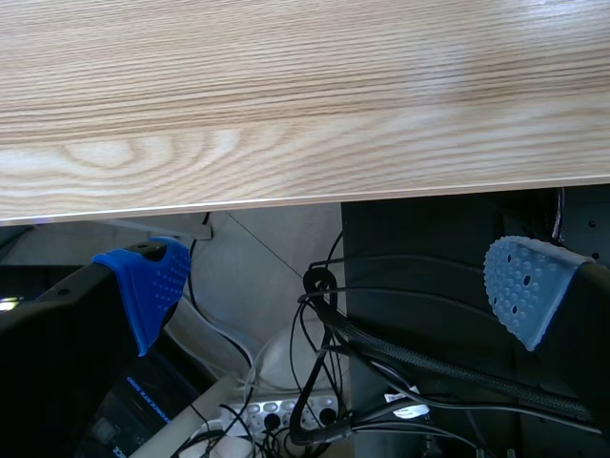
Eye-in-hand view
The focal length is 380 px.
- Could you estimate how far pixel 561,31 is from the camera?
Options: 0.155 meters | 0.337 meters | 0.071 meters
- 0.155 meters
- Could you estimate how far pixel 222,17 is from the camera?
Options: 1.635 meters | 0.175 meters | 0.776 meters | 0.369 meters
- 0.175 meters
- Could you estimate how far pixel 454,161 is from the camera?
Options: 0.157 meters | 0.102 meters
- 0.157 meters
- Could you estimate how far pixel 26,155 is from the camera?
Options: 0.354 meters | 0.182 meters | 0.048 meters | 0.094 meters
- 0.182 meters
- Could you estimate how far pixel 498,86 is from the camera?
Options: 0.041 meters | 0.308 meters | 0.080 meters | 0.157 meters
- 0.157 meters
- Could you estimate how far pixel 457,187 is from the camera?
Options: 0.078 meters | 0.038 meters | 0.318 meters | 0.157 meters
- 0.157 meters
